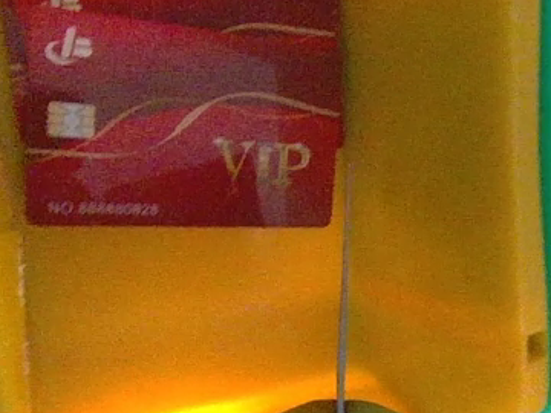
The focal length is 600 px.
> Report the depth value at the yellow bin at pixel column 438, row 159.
Maybe 14.9 cm.
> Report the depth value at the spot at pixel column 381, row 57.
Maybe 16.4 cm.
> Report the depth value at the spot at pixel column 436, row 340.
Maybe 15.9 cm.
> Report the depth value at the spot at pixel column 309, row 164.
Maybe 18.1 cm.
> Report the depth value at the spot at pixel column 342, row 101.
Maybe 18.2 cm.
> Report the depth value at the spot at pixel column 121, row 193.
Maybe 16.1 cm.
